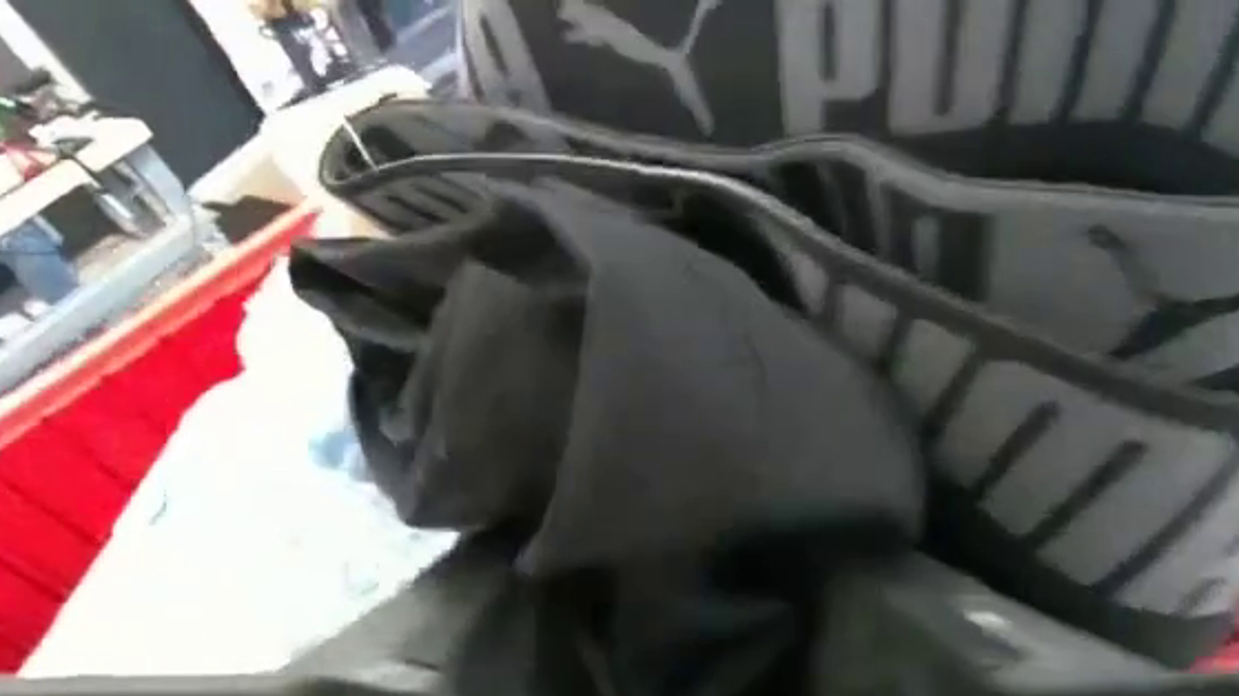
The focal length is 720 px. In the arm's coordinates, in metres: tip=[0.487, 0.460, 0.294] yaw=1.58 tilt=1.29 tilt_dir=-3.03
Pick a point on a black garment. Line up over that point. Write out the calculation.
Black garment: at (657, 444)
Where the gripper would land: (664, 531)
Offset right in the picture ≈ 0.007 m
Offset up in the picture ≈ -0.015 m (as if seen from straight overhead; perspective puts the point's pixel above the landing spot)
Picture right, in the arm's axes = (cos(yaw), sin(yaw)) = (cos(1.58), sin(1.58)) = (-0.009, 1.000)
Picture up, in the arm's axes = (-sin(yaw), cos(yaw)) = (-1.000, -0.009)
Move = offset right × picture right + offset up × picture up = 0.007 × (-0.009, 1.000) + (-0.015) × (-1.000, -0.009) = (0.015, 0.007) m
New position = tip + move = (0.487, 0.460) + (0.015, 0.007) = (0.502, 0.467) m
Length of the move = √(0.015² + 0.007²) = 0.017 m
Lined up before the move (within 0.02 m)? 0.017 < 0.02, so yes
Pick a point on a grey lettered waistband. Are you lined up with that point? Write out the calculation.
Grey lettered waistband: at (1036, 444)
Where the gripper would land: (664, 531)
Offset right in the picture ≈ 0.047 m
Offset up in the picture ≈ -0.015 m (as if seen from straight overhead; perspective puts the point's pixel above the landing spot)
Picture right, in the arm's axes = (cos(yaw), sin(yaw)) = (cos(1.58), sin(1.58)) = (-0.009, 1.000)
Picture up, in the arm's axes = (-sin(yaw), cos(yaw)) = (-1.000, -0.009)
Move = offset right × picture right + offset up × picture up = 0.047 × (-0.009, 1.000) + (-0.015) × (-1.000, -0.009) = (0.015, 0.047) m
New position = tip + move = (0.487, 0.460) + (0.015, 0.047) = (0.502, 0.507) m
Length of the move = √(0.015² + 0.047²) = 0.049 m
Lined up (within 0.02 m)? 0.049 ≥ 0.02, so no
